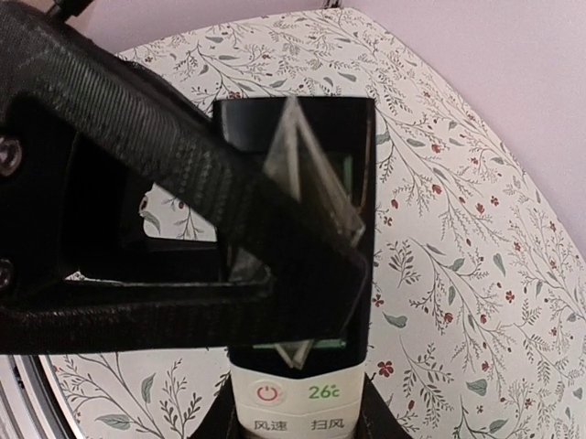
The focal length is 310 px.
[request] Give the depth of the point at (470, 212) relative to the camera.
(A) 10.0 in
(B) 21.2 in
(C) 14.6 in
[reply] (C) 14.6 in
[request] Need depth of the point at (449, 60) from the camera.
(A) 19.2 in
(B) 37.9 in
[reply] (A) 19.2 in
[request] Would the remote control at (293, 396) be farther from the viewpoint than the point at (113, 423)?
(A) No
(B) Yes
[reply] (A) No
